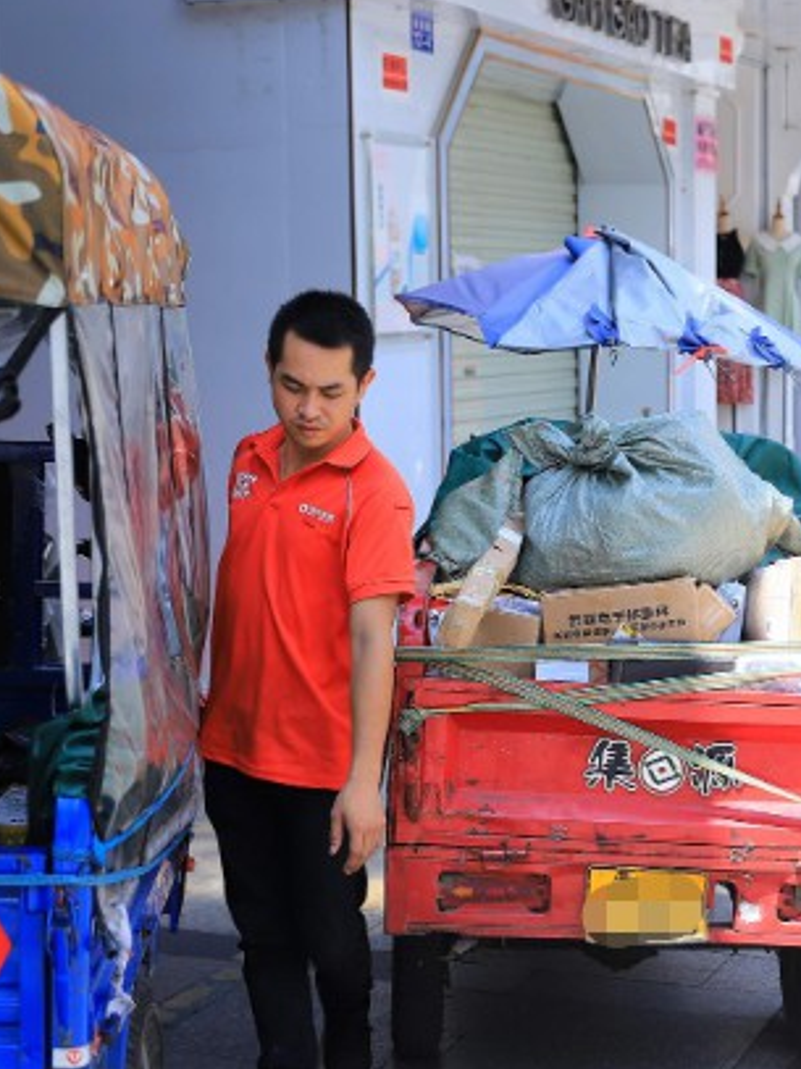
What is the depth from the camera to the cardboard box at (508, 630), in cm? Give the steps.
Edges: (517, 594), (518, 677)
Real size across the line of sight ≈ 21.2 cm
Size in pixels = √((518 - 517)² + (677 - 594)²) = 83 px
Focal length ≈ 2300 px
Depth = focal length × real size / size in pixels = 2300 × 21.2 / 83 = 587.5 cm
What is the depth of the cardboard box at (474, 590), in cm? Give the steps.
Edges: (519, 514), (446, 649)
Real size across the line of sight ≈ 39.4 cm
Size in pixels = √((519 - 446)² + (649 - 514)²) = 153 px
Depth = focal length × real size / size in pixels = 2300 × 39.4 / 153 = 592.3 cm
